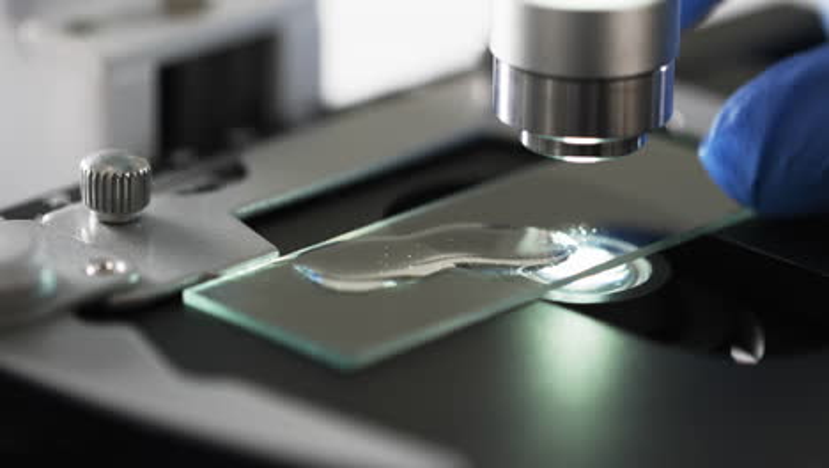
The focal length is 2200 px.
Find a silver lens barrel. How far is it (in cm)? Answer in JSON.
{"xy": [581, 110], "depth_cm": 25.7}
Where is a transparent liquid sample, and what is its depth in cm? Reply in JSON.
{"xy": [436, 256], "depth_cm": 28.0}
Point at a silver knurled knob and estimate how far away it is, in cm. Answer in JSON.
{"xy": [116, 185], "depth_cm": 27.7}
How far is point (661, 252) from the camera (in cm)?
28.9
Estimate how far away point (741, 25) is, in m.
0.390
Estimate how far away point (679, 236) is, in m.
0.289
